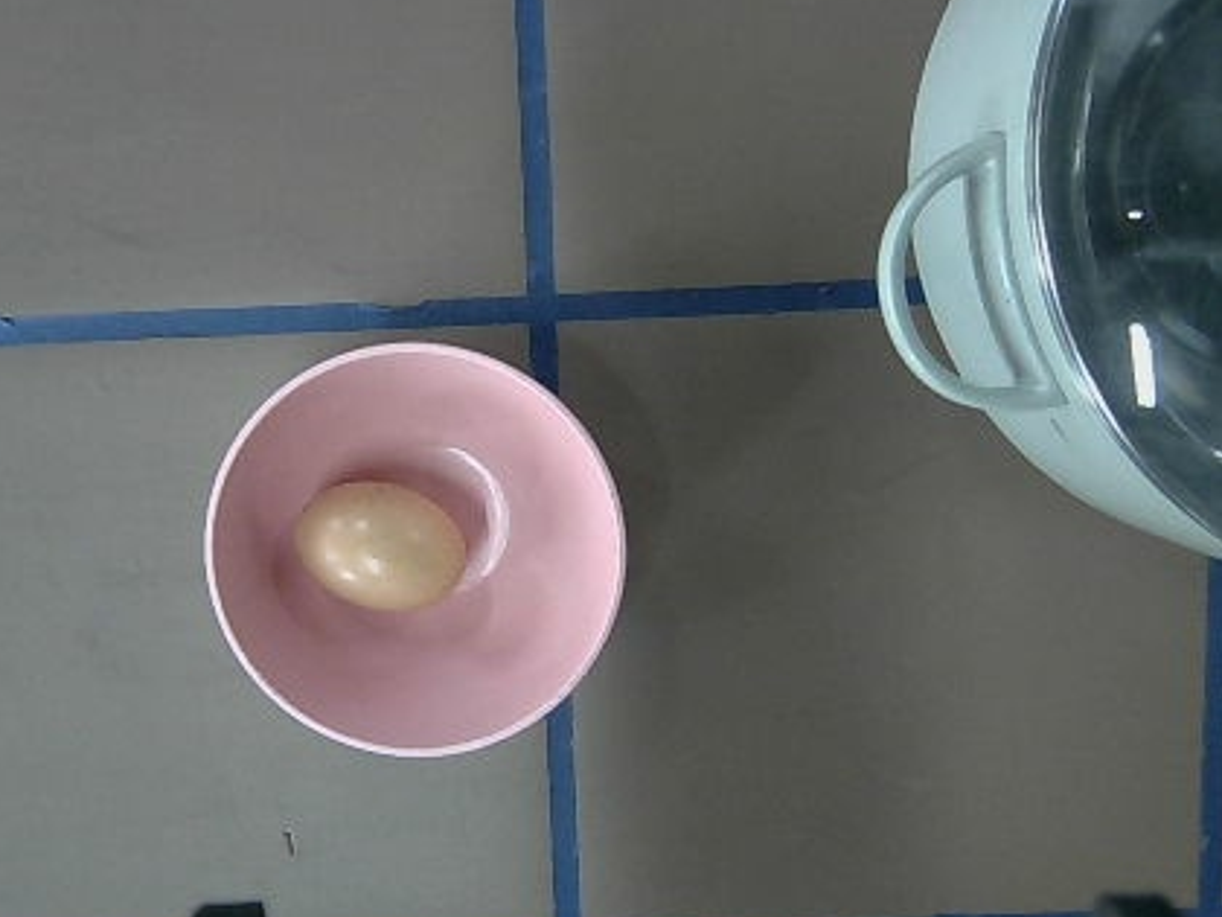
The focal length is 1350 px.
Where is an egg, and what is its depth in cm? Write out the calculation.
Location: (379, 545)
Edge pixels: (305, 507), (456, 583)
Size in the image = sqrt((456 - 305)**2 + (583 - 507)**2) = 169 px
Physical size ~ 5.7 cm
Distance from the camera = focal length * physical size / size in the image = 1350 * 5.7 / 169 = 45.5 cm
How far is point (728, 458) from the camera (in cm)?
47.7
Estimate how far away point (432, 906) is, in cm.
50.2
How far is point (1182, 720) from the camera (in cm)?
48.7
